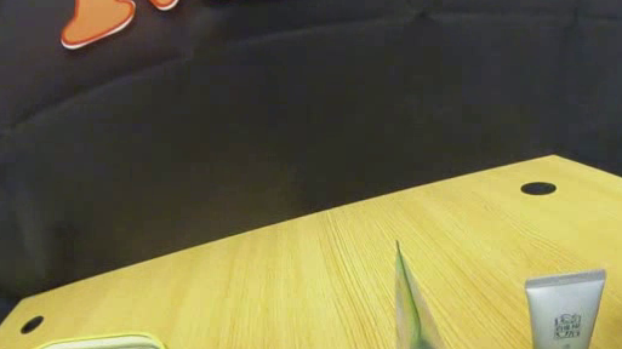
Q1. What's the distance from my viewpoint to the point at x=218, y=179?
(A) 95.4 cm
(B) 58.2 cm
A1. B

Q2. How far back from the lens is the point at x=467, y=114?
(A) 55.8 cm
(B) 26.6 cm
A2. A

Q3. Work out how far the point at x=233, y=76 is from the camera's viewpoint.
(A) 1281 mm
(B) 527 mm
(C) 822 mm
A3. B

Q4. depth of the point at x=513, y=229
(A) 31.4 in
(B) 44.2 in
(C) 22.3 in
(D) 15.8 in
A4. D

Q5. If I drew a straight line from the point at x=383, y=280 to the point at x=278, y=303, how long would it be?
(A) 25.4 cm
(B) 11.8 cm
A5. B

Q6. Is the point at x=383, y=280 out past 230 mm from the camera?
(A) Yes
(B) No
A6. A

